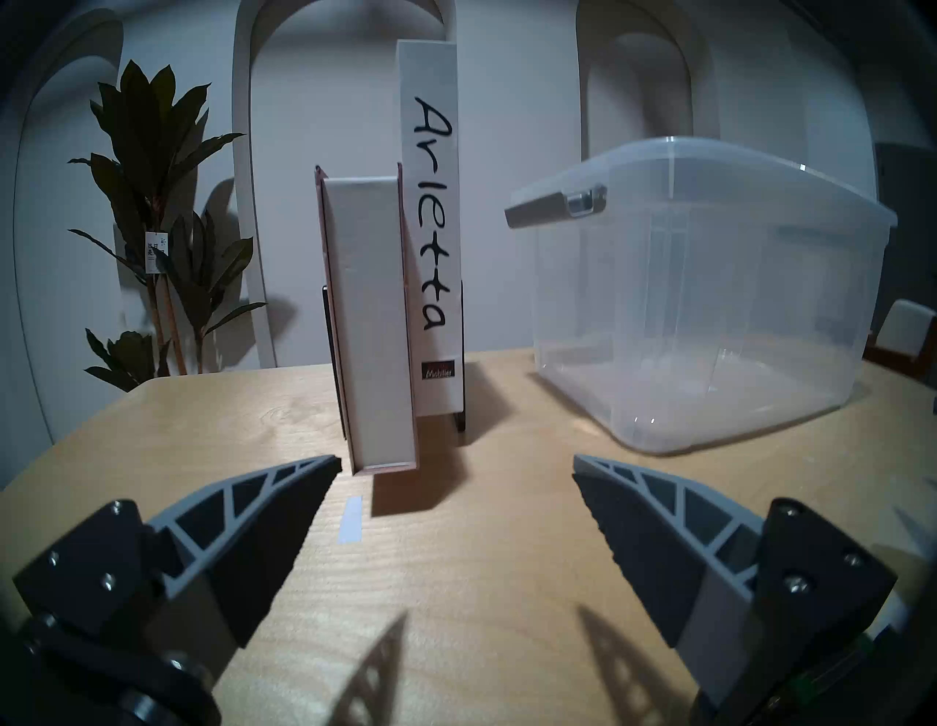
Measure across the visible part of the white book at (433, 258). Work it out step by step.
Physical span ≈ 27.0 cm
Opposite edges: (426, 41), (439, 414)
Apparent span = √((439 - 426)² + (414 - 41)²) = 373 px
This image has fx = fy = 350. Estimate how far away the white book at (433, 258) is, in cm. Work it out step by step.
Depth = focal length · physical span / apparent span = 350 · 27.0 / 373 = 25.3 cm
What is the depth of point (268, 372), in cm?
51.9
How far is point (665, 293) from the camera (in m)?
0.235
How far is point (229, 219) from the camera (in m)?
1.123
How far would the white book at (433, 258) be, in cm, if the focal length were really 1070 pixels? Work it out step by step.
Depth = focal length · physical span / apparent span = 1070 · 27.0 / 373 = 77.5 cm
